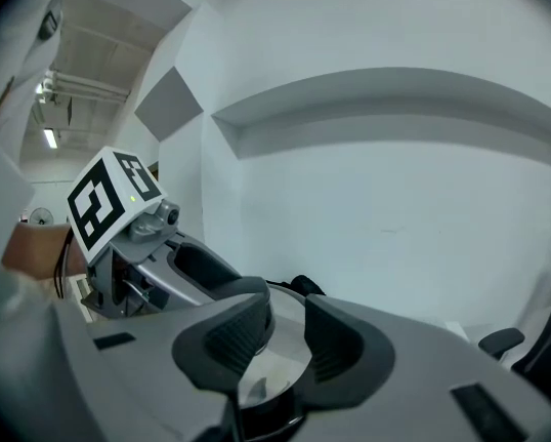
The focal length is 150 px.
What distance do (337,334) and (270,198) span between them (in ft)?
1.813

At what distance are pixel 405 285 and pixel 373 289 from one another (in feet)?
0.362

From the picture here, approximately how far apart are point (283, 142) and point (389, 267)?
1.908 ft

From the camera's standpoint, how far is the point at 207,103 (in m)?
0.477

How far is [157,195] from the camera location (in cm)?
14.0

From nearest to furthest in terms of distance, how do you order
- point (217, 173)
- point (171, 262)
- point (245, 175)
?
point (171, 262) → point (217, 173) → point (245, 175)

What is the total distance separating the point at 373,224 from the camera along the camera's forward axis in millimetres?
432

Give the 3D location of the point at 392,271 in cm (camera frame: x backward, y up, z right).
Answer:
(-41.0, -16.7, 38.0)

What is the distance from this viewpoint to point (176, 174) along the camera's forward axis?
579 mm

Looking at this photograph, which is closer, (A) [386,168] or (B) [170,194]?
(A) [386,168]

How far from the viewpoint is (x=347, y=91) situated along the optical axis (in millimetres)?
360

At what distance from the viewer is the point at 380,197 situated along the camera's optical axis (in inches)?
16.25

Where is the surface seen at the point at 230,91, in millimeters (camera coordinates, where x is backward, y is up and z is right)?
(-438, 445, -164)

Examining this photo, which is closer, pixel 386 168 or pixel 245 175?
pixel 386 168

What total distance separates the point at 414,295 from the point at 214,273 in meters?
0.604

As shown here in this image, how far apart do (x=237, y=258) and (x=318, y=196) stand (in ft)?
1.409

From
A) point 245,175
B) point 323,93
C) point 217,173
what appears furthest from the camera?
point 245,175

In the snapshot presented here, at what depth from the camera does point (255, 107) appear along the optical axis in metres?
0.471

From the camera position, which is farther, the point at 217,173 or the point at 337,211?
the point at 217,173

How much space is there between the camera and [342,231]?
1.577 feet

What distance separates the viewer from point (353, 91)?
35.4cm

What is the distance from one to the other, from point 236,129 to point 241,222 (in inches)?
16.16

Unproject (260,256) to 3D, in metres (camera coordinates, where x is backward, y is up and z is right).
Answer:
(-0.648, -0.152, -0.064)
